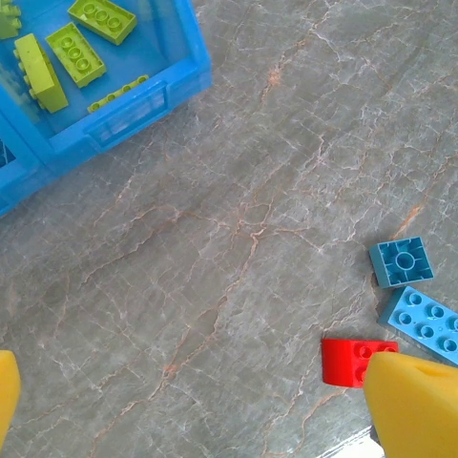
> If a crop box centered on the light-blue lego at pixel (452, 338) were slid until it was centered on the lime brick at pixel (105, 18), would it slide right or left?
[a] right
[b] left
[b]
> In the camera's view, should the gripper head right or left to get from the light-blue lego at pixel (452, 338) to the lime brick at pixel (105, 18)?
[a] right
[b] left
[b]
